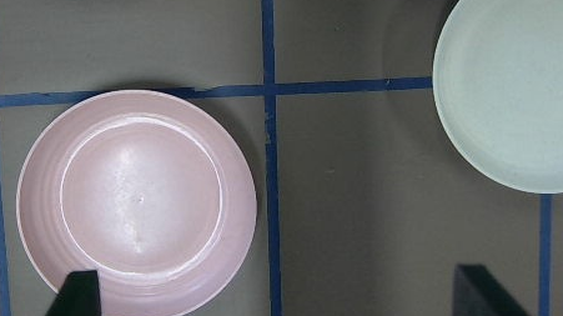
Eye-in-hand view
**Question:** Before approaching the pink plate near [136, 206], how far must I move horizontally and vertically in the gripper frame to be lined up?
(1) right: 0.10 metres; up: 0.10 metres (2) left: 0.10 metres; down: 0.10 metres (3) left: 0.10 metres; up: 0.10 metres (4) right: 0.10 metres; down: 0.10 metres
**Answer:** (2)

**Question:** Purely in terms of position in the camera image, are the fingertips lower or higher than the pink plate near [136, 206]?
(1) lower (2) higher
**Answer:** (1)

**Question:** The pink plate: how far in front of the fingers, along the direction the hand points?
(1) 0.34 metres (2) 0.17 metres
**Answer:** (1)

